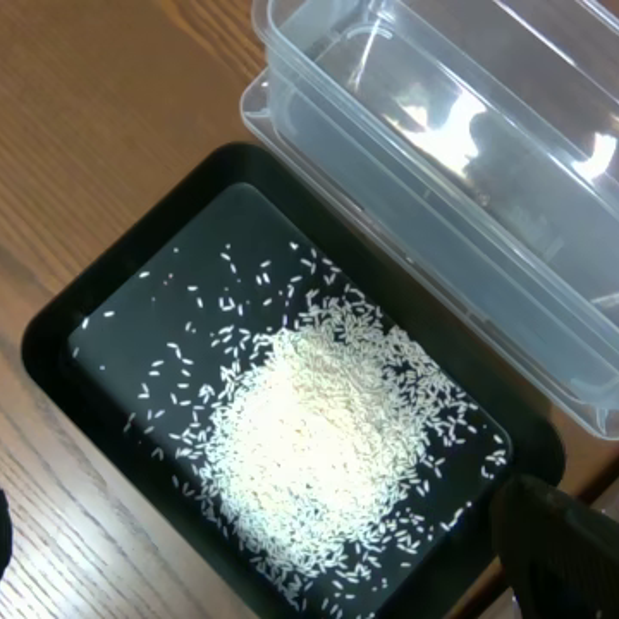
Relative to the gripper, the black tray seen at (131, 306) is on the left.
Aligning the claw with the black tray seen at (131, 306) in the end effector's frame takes 7.2cm to the left and 7.7cm down.
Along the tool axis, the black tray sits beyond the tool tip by 23.9cm.
